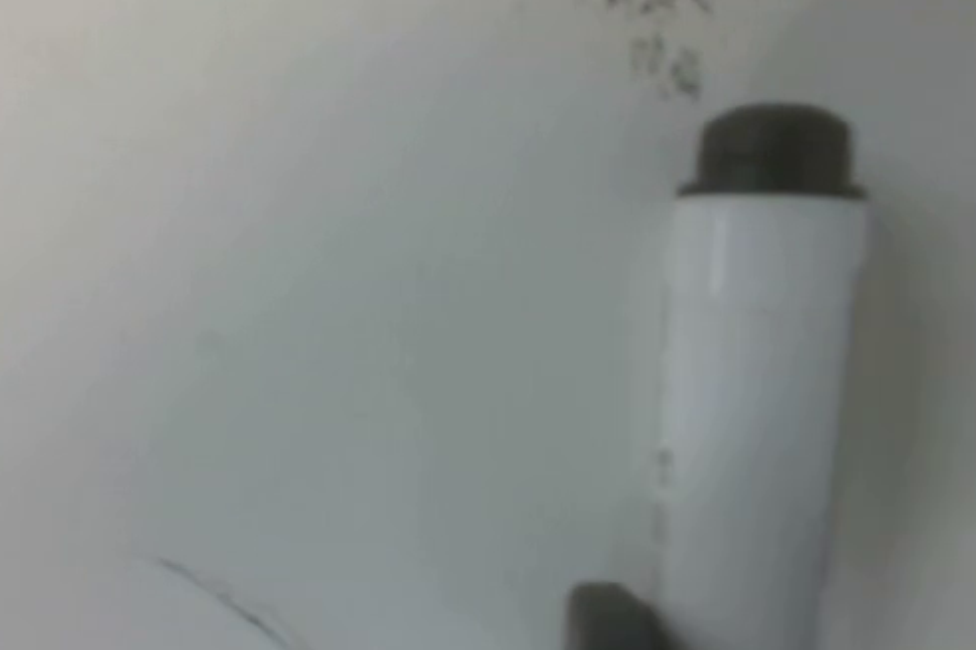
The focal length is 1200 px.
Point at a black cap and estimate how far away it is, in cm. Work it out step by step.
Pixel: (758, 150)
Edges: (699, 148), (850, 151)
Apparent size = sqrt((850 - 699)^2 + (151 - 148)^2) = 151 px
Real size: about 1.3 cm
Distance from the camera = focal length * real size / apparent size = 1200 * 1.3 / 151 = 10.3 cm
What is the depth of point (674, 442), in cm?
11.6
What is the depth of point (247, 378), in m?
0.12
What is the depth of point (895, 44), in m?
0.11
